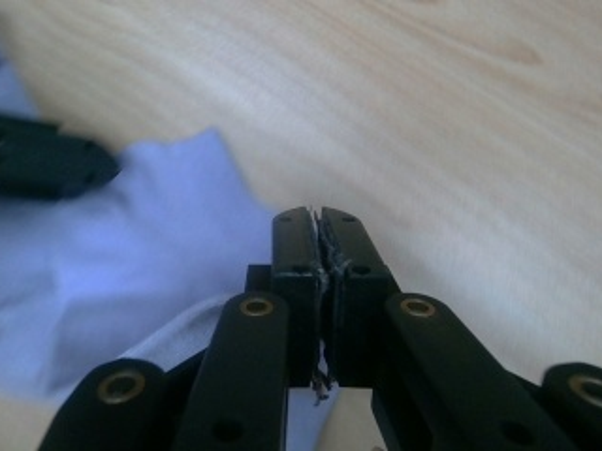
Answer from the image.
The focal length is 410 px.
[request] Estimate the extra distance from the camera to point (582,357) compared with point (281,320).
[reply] 8.6 centimetres.
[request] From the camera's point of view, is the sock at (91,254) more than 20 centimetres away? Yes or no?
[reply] No.
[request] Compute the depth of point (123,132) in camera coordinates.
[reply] 15.8 centimetres.
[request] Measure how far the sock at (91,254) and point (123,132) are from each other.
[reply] 5.0 centimetres.
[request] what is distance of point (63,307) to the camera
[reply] 13.3 centimetres.
